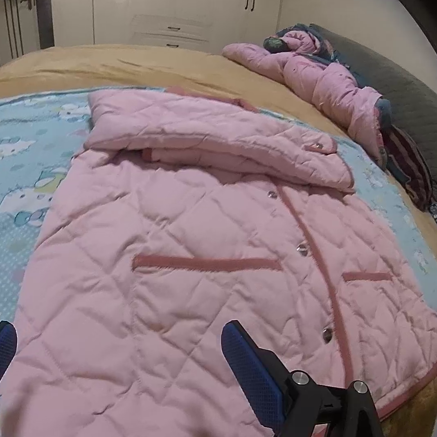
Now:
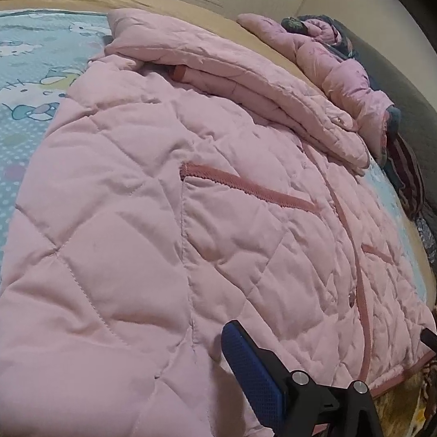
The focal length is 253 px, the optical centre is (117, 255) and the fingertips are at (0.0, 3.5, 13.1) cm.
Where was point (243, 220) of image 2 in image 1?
[181, 297]
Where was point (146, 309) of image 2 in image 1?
[94, 370]
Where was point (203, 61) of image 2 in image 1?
[164, 139]
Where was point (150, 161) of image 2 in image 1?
[106, 261]
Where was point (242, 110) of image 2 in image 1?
[207, 176]
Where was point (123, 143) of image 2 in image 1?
[88, 248]
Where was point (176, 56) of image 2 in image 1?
[139, 141]
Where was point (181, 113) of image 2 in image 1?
[141, 204]
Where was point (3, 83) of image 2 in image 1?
[6, 189]
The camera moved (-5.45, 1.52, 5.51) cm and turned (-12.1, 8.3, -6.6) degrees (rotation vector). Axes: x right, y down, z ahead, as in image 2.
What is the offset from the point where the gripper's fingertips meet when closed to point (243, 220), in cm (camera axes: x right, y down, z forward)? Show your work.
In image 1: (181, 297)
Lens distortion: too large to triangulate
Depth by eye ≈ 13.7 cm
Right of the camera ≈ 7.5 cm
Down from the camera ≈ -2.1 cm
From the fingertips = (right, down, depth) − fingertips = (7.5, -2.1, 13.7) − (0.0, 3.5, 13.1) = (7.5, -5.6, 0.6) cm
Between the fingers? no
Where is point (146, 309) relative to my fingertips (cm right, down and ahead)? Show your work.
In image 1: (94, 370)
Lens distortion: large, but it mostly cancels out here
Without the rotation = (94, 370) rotated by (12.1, -8.3, 6.6) degrees = (49, 307)
Parallax in x = 49 − 146 = -97 px
Pixels from centre = 49 − 117 = -68 px
Depth = (focal length × move right − pixels from centre × move ahead) ÷ parallax = (253 × (-5.45) − (-68) × 5.51) ÷ (-97) = (-1378.85 − (-374.68)) ÷ (-97) = -1004.17 ÷ (-97) = 10.4 cm
Right of the camera = (x − centre x) × depth ÷ focal length = (146 − 117) × 10.4 ÷ 253 = 1.2 cm
Down from the camera = (y − centre y) × depth ÷ focal length = (309 − 255) × 10.4 ÷ 253 = 2.2 cm
From the fingertips = (right, down, depth) − fingertips = (1.2, 2.2, 10.4) − (0.0, 3.5, 13.1) = (1.2, -1.3, -2.7) cm
Between the fingers? no
